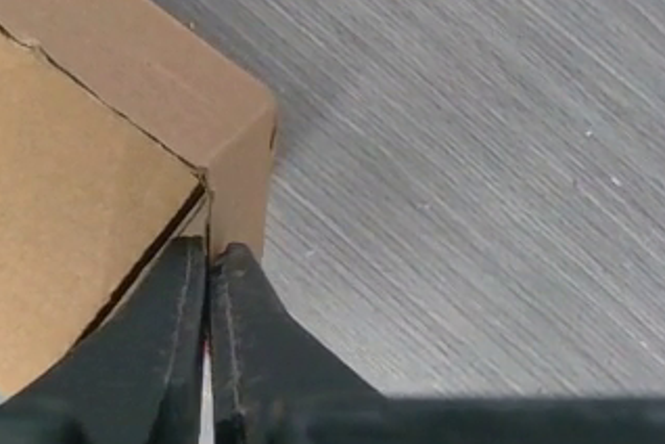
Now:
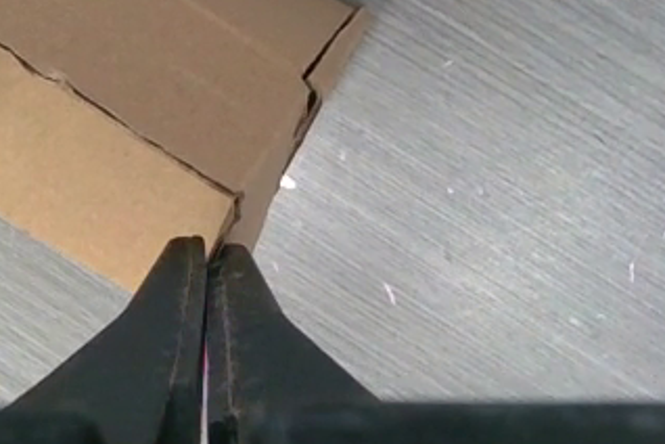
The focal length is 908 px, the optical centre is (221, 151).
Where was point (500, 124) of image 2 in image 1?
[352, 321]
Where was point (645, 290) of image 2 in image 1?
out of view
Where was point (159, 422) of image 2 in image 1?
on the gripper
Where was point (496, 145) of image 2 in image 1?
[345, 342]
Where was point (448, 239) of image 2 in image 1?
hidden
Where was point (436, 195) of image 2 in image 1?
hidden
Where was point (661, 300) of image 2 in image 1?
out of view
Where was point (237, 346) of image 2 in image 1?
on the gripper
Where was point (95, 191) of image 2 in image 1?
out of view
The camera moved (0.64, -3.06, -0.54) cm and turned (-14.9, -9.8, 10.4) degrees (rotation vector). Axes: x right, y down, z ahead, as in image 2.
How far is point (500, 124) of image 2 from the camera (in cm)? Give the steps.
In image 1: (352, 321)
Lens distortion: small
Without the rotation = (352, 321) rotated by (14.9, 9.8, -10.4) degrees = (522, 44)
Parallax in y = 44 − 124 = -80 px
Pixels from centre = 44 − 151 = -107 px
Depth = (focal length × move down − pixels from centre × move ahead) ÷ parallax = (908 × (-3.06) − (-107) × (-0.54)) ÷ (-80) = (-2778.48 − 57.78) ÷ (-80) = -2836.26 ÷ (-80) = 35.5 cm
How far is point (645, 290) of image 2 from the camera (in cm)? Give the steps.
In image 1: out of view, so can't triangulate
Depth by eye ≈ 35.7 cm
